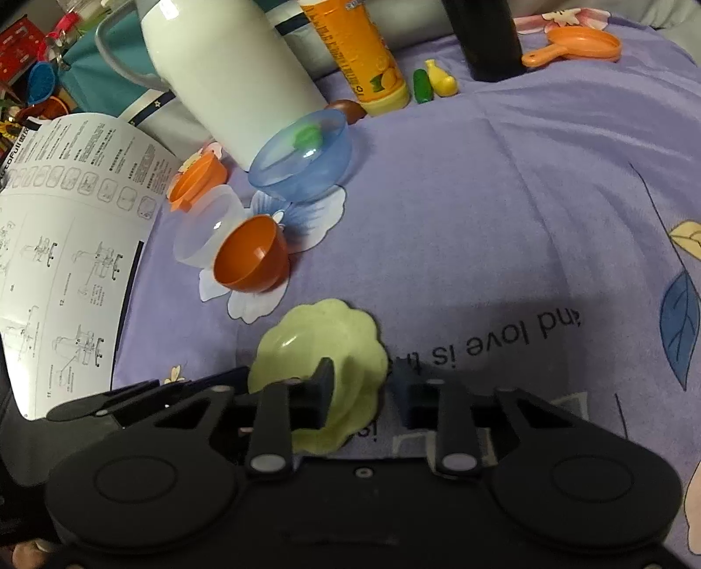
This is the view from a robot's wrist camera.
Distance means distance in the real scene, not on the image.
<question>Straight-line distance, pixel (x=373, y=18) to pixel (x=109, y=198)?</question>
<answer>0.489 m.</answer>
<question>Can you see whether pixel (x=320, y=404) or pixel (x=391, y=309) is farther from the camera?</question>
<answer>Pixel (x=391, y=309).</answer>
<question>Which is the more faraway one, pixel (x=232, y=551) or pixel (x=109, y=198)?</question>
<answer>Pixel (x=109, y=198).</answer>
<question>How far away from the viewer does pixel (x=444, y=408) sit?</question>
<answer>0.078 m.</answer>
